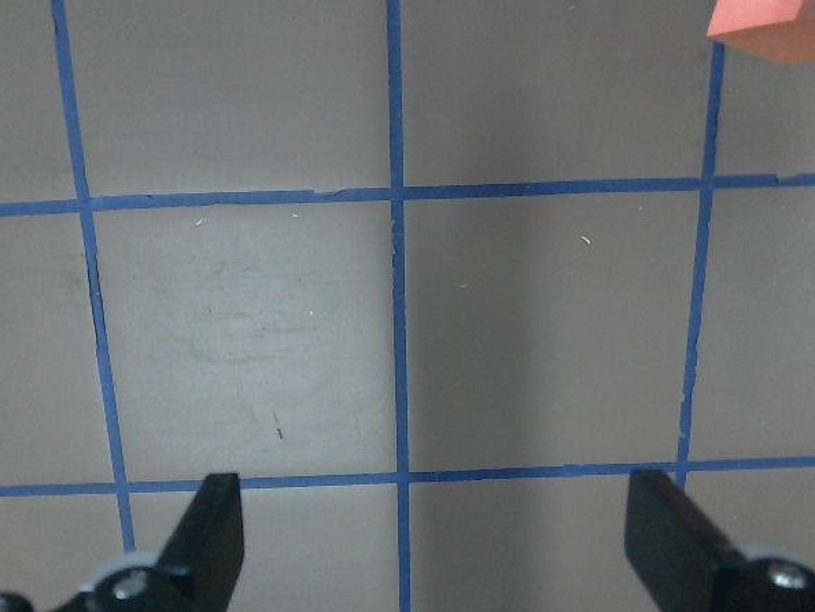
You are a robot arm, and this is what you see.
Prompt: How much higher or lower than the tool line is the orange cube near (767,28), as seen by the wrist camera in inches? Return JSON. Use signs: + is down.
Response: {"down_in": -5.9}

Prompt: Relative to the gripper, how far over to the left or right is the orange cube near (767,28) in inches? Return JSON. Positive means left.
Response: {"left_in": -6.6}

Prompt: how far till the fingertips are even with the orange cube near (767,28)
Report lengths in inches. Return JSON.
Response: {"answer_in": 7.4}

